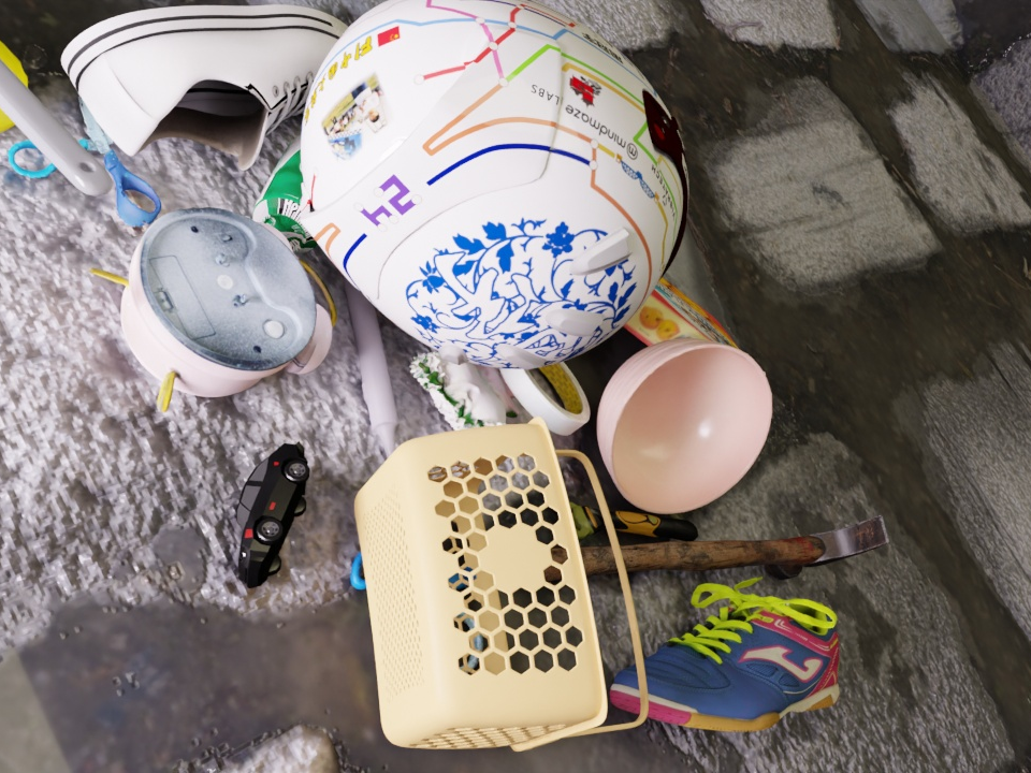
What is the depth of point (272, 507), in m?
0.57
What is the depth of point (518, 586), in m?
0.54
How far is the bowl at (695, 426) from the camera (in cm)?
81.3
